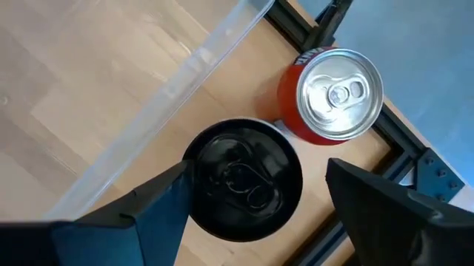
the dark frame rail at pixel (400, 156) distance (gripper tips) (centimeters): 22.6
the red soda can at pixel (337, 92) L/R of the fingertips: right
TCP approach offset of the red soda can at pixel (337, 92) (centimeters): 4.3
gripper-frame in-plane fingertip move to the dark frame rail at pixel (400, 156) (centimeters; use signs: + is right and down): 16.8, 5.9
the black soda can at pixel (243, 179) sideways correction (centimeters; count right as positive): -0.7
